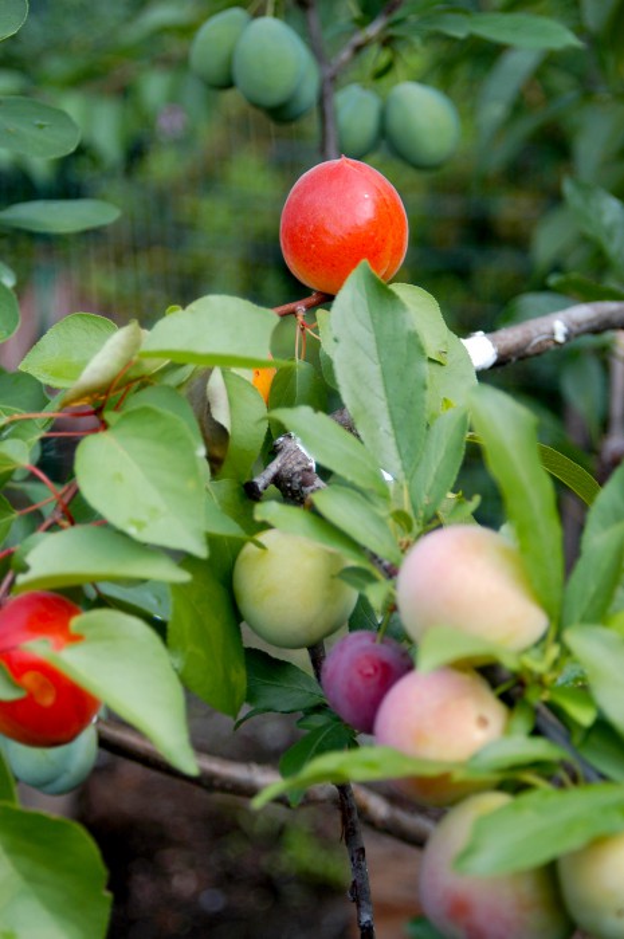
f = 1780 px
Input: How long is it, the green leaf located at (522, 487)? A rough figure will do.
Output: approximately 68 millimeters
Input: Tell me if the small green fruit located at (291, 589) is wider than 30 millimeters. Write 1 for yes and 0 for no.
Output: 1
Input: How wide should I open the fingers to get around the ripe red fruit located at (342, 224)? A rough figure will do.
Output: approximately 49 millimeters
Input: How long is the yellow-green plum located at (469, 588)? A rough figure will do.
Output: approximately 43 millimeters
Input: If you stretched a string from the green leaf located at (522, 487) straight to the yellow-green plum located at (469, 588), how long would it be? A rough figure will do.
Output: approximately 33 millimeters
Input: Is it the yellow-green plum located at (469, 588) or the ripe red fruit located at (342, 224) that's closer to the camera?
Output: the yellow-green plum
Input: Distance between the small green fruit located at (291, 589) and the ripe red fruit located at (342, 224) please
A rough figure will do.
Output: approximately 156 millimeters
Input: From this vantage point, how far off is the green leaf located at (522, 487)? A rough figure will do.
Output: approximately 504 millimeters
